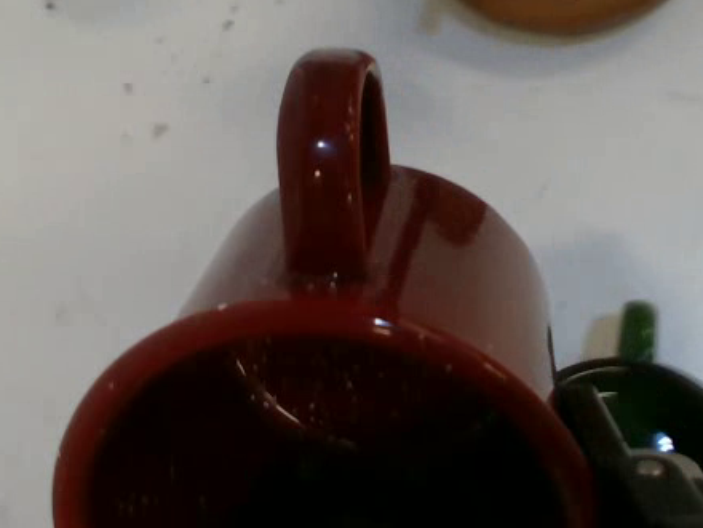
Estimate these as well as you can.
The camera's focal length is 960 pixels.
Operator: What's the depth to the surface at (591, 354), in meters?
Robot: 0.417 meters.
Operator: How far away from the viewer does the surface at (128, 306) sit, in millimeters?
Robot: 471 millimeters.
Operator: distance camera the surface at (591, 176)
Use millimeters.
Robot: 429 millimeters.
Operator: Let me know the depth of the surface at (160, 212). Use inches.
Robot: 18.7 inches.
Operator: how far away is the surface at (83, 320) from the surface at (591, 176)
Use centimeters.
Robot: 25.1 centimeters.
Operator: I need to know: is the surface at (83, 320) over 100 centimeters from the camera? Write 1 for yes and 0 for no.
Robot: 0
